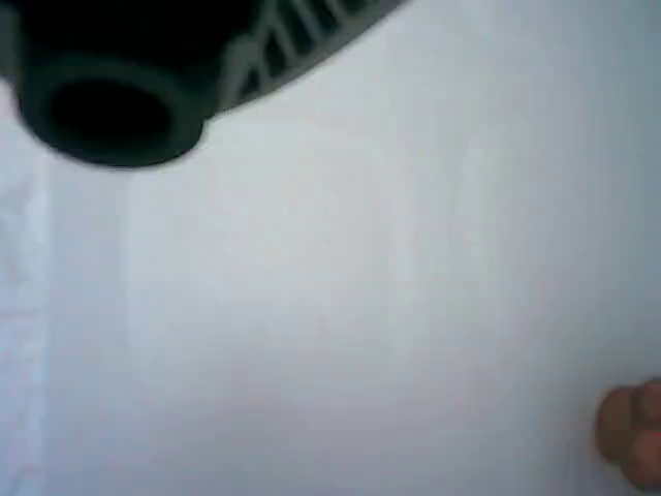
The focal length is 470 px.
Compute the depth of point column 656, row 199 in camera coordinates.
Somewhere near 208 millimeters.
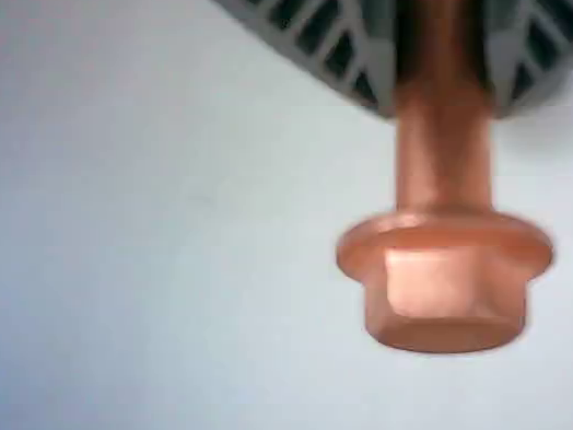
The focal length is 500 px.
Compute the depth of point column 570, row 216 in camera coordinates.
Somewhere near 206 millimeters.
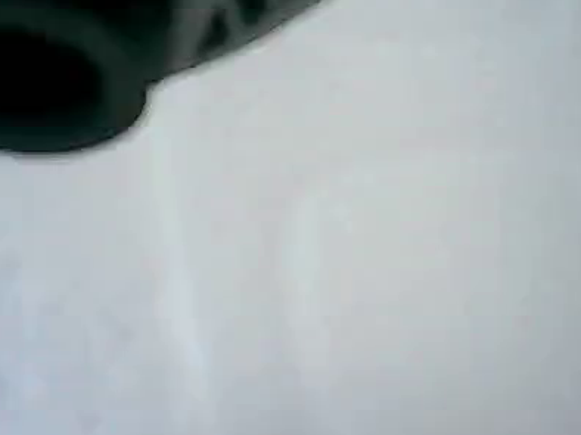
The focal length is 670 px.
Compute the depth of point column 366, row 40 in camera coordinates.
Somewhere near 215 millimeters.
